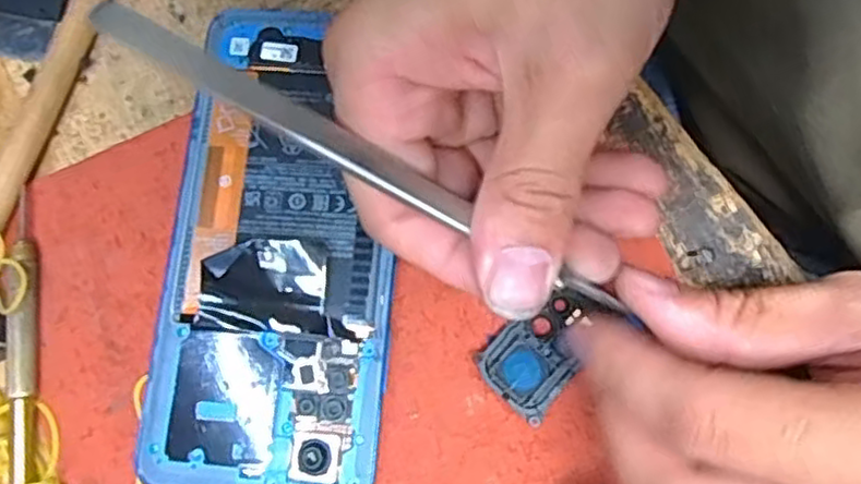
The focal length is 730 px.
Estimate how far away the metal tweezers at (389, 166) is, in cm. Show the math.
Edges: (95, 11), (626, 308)
Real span across the line of sight ≈ 14.8 cm
Apparent span = √((626 - 95)² + (308 - 11)²) = 608 px
Depth = focal length · real span / apparent span = 730 · 14.8 / 608 = 17.8 cm
